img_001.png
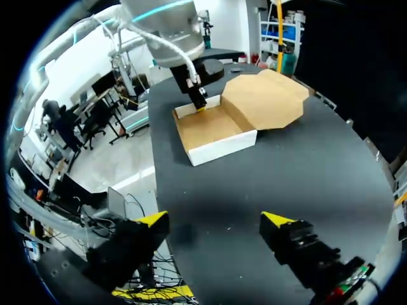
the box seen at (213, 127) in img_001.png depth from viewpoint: 33 centimeters.
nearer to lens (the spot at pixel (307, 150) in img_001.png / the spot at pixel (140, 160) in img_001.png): The spot at pixel (307, 150) in img_001.png.
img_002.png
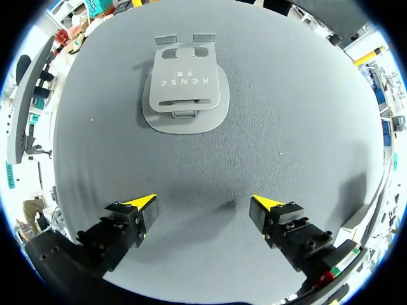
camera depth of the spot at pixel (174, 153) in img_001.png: 30 centimeters.
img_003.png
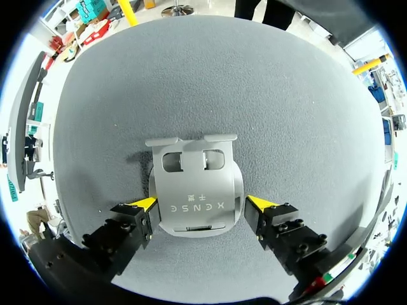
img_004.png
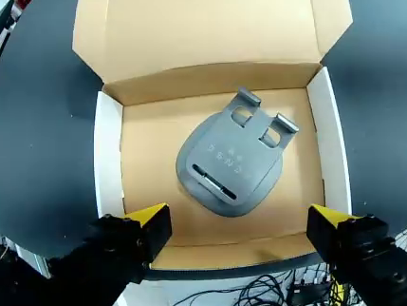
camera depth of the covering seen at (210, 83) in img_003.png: 11 centimeters.
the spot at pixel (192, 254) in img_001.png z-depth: 17 centimeters.
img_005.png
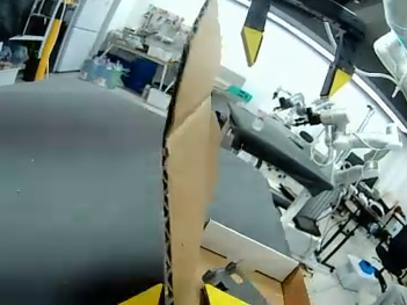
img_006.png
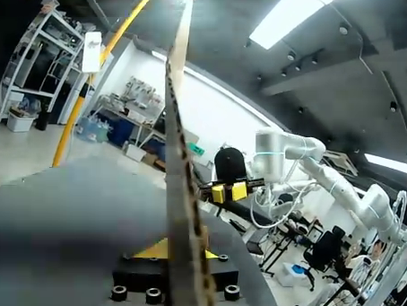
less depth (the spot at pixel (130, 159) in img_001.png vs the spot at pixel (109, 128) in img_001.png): The spot at pixel (130, 159) in img_001.png.
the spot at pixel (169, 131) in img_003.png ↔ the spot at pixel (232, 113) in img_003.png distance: 6 centimeters.
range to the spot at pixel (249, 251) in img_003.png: 11 centimeters.
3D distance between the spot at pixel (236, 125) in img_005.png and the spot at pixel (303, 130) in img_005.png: 324 centimeters.
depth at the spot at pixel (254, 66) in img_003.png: 12 centimeters.
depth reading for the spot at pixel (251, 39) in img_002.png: 13 centimeters.
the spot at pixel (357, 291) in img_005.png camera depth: 196 centimeters.
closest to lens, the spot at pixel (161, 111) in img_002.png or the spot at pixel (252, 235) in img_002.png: The spot at pixel (161, 111) in img_002.png.
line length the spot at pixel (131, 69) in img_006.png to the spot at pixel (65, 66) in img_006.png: 215 centimeters.
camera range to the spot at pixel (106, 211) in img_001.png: 69 centimeters.
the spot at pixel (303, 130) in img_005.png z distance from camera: 421 centimeters.
